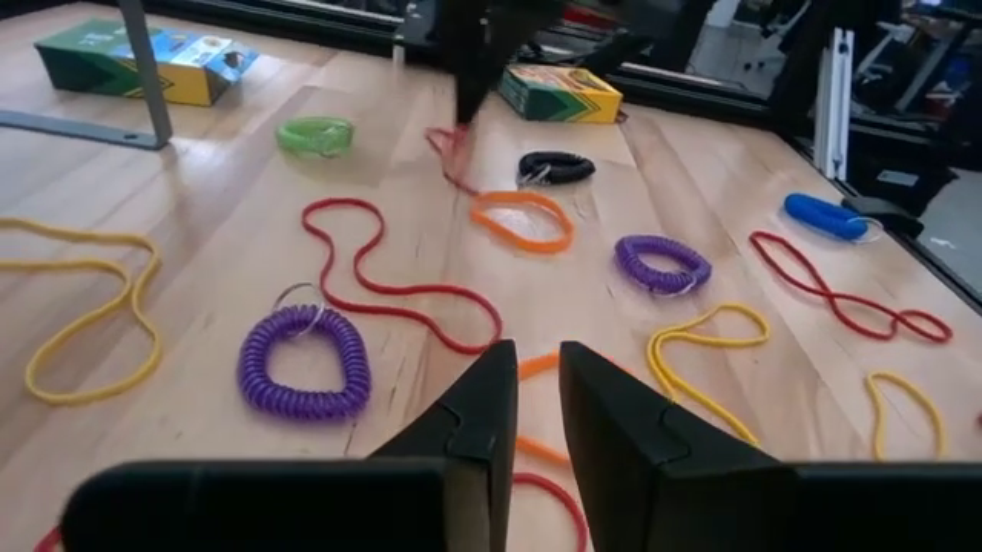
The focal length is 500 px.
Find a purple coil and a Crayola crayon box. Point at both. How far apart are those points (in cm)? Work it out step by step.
Purple coil: pixel (278, 399), depth ≈ 16.6 cm
Crayola crayon box: pixel (86, 54), depth ≈ 31.5 cm
Gap in the image plane ≈ 26.5 cm
Depth gap = 31.5 - 16.6 = 14.9 cm
Straight-line distance = √(gap in the image plane² + depth gap²) = √(26.5² + 14.9²) = 30.4 cm
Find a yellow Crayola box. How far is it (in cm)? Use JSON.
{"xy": [550, 92], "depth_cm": 42.7}
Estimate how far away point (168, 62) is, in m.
0.33
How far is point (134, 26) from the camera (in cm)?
25.1
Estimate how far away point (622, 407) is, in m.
0.07
